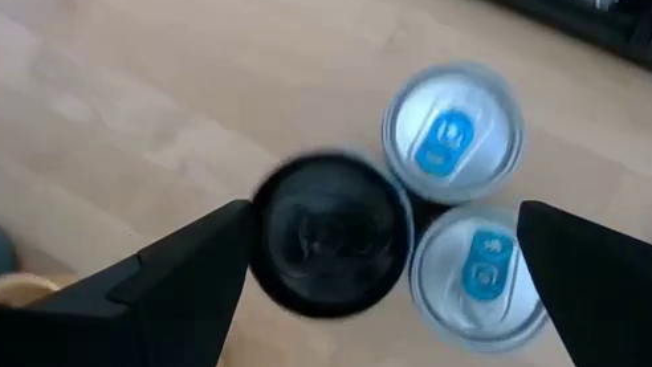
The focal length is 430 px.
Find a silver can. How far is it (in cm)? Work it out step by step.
Location: (453, 130)
Endpoints: (386, 154), (519, 112)
Apparent size = sqrt((519 - 386)^2 + (154 - 112)^2) = 139 px
Real size: about 5.1 cm
Depth = focal length * real size / apparent size = 430 * 5.1 / 139 = 15.8 cm
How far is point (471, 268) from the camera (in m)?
0.15
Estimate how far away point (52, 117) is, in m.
0.32
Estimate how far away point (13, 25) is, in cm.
33.2
